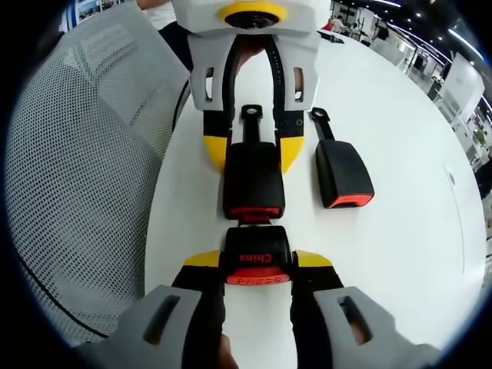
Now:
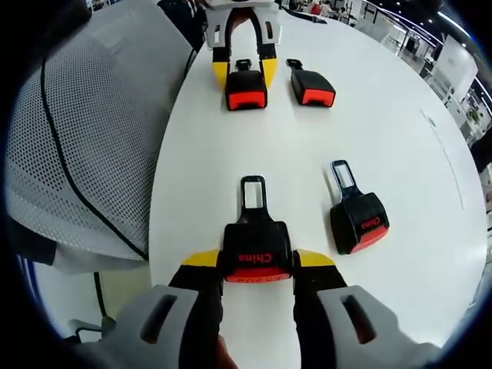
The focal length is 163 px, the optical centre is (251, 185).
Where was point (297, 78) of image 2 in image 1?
[328, 165]
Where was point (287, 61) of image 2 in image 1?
[312, 112]
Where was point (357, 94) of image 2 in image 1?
[388, 164]
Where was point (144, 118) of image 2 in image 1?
[120, 205]
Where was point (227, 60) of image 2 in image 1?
[228, 132]
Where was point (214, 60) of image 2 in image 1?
[206, 131]
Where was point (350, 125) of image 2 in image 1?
[378, 229]
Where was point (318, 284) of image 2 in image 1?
on the gripper
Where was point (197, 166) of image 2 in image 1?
hidden
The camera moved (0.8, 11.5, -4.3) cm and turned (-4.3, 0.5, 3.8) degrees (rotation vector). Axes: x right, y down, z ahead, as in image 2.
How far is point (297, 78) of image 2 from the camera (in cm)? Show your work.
Match in image 1: (328, 165)
Lens distortion: too large to triangulate
Depth by eye ≈ 18.8 cm
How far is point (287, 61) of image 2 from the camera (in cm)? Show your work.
Match in image 1: (312, 112)
Lens distortion: too large to triangulate
Depth by eye ≈ 24.5 cm
